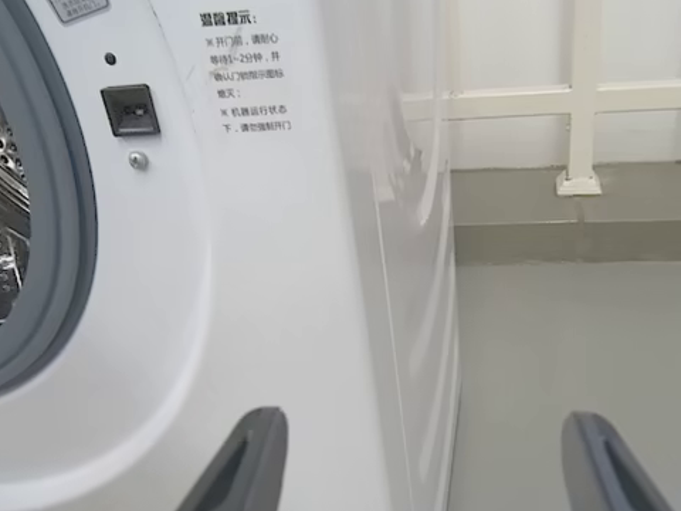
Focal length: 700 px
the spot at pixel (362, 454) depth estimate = 35.9 cm
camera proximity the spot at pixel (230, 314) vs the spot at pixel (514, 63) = the spot at pixel (230, 314)
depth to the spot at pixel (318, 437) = 35.8 cm
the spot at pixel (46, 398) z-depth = 41.2 cm
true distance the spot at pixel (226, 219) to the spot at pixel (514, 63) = 80.6 cm
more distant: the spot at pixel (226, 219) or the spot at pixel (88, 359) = the spot at pixel (88, 359)
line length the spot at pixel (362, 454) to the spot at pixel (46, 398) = 19.1 cm
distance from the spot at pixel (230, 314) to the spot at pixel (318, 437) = 8.3 cm
